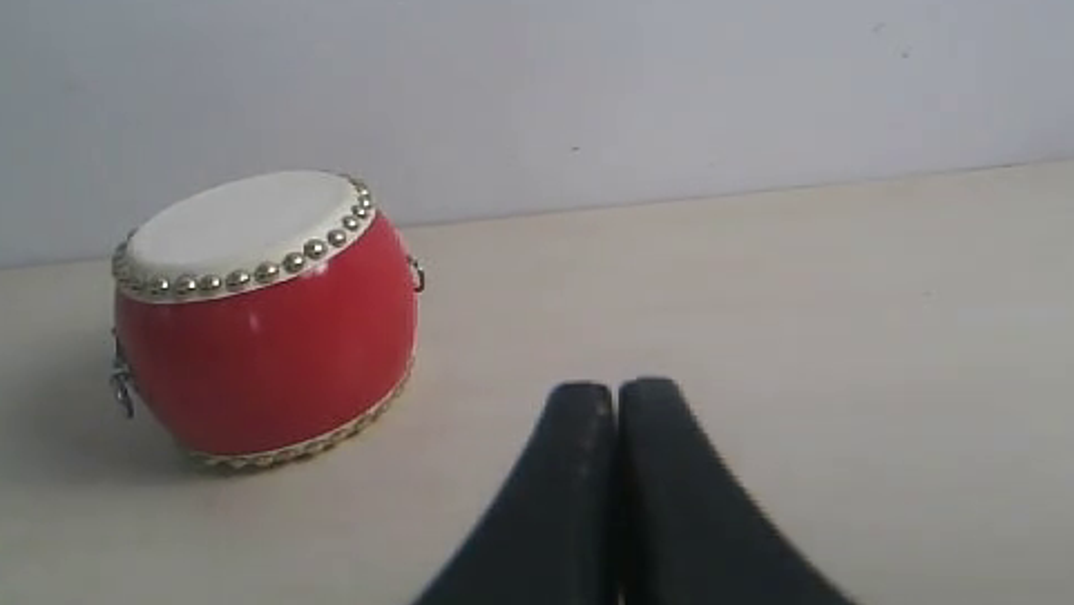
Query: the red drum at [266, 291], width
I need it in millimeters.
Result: 133 mm
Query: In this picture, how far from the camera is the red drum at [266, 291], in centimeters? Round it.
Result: 47 cm
